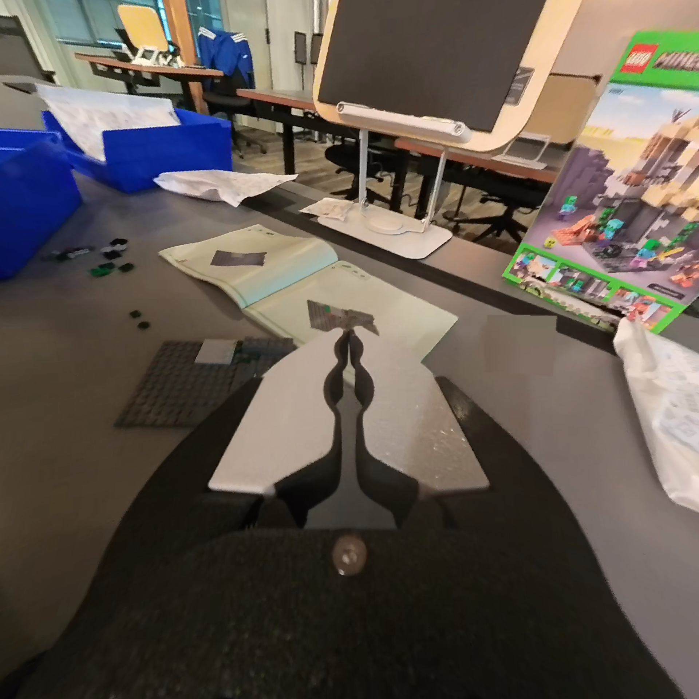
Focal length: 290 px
sensor-to-point at (694, 366) distance (meters): 0.318
depth excess of the stand at (401, 226) over the point at (611, 377) (meters): 0.239
the grey baseplate at (177, 386) to the light grey tile at (217, 351) dist (meters): 0.048
far object the open instruction booklet at (287, 272) vs the white paper bag at (669, 416): open instruction booklet
nearest pick (the grey baseplate at (177, 386), the lego box at (612, 212)): grey baseplate
